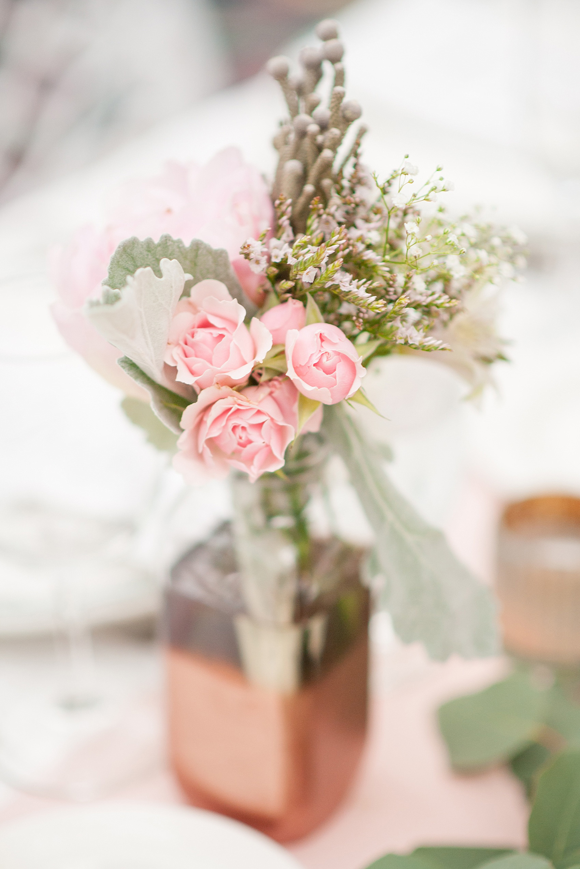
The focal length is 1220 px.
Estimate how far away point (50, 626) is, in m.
0.72
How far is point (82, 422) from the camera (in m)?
0.59
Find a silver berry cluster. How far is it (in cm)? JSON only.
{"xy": [312, 125], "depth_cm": 45.9}
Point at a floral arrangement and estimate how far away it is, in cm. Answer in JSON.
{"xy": [296, 316], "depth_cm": 45.1}
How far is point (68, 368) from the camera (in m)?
0.56
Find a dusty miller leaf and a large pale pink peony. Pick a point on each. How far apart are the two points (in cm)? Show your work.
Dusty miller leaf: pixel (415, 559), depth ≈ 51.9 cm
Large pale pink peony: pixel (155, 214), depth ≈ 47.9 cm
Gap across the image ≈ 17.6 cm
Depth gap = 51.9 - 47.9 = 4.0 cm
Distance = √(gap across the image² + depth gap²) = √(17.6² + 4.0²) = 18.0 cm
